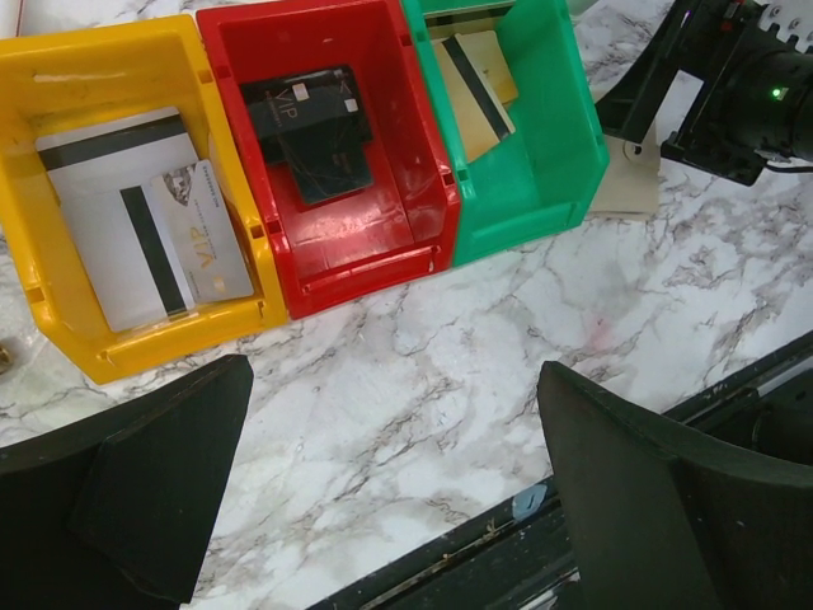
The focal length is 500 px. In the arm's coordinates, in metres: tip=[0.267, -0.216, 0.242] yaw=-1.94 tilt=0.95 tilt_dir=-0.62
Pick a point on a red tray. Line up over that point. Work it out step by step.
Red tray: at (385, 235)
Where the gripper would land: (300, 347)
Error right in the picture ≈ 0.062 m
Error up in the picture ≈ 0.084 m
Picture right, in the arm's axes = (cos(yaw), sin(yaw)) = (cos(-1.94), sin(-1.94)) = (-0.361, -0.933)
Picture up, in the arm's axes = (-sin(yaw), cos(yaw)) = (0.933, -0.361)
Move = error right × picture right + error up × picture up = 0.062 × (-0.361, -0.933) + 0.084 × (0.933, -0.361) = (0.056, -0.088) m
Goal = tip + move = (0.267, -0.216) + (0.056, -0.088) = (0.323, -0.304) m
Distance to move = √(0.056² + (-0.088)²) = 0.104 m
Already lined up (within 0.02 m)? 0.104 ≥ 0.02, so no
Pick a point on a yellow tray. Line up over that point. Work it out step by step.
Yellow tray: at (78, 79)
Where the gripper would land: (300, 347)
Error right in the picture ≈ -0.128 m
Error up in the picture ≈ 0.151 m
Picture right, in the arm's axes = (cos(yaw), sin(yaw)) = (cos(-1.94), sin(-1.94)) = (-0.361, -0.933)
Picture up, in the arm's axes = (-sin(yaw), cos(yaw)) = (0.933, -0.361)
Move = error right × picture right + error up × picture up = -0.128 × (-0.361, -0.933) + 0.151 × (0.933, -0.361) = (0.187, 0.065) m
Goal = tip + move = (0.267, -0.216) + (0.187, 0.065) = (0.454, -0.151) m
Distance to move = √(0.187² + 0.065²) = 0.198 m
Already lined up (within 0.02 m)? 0.198 ≥ 0.02, so no
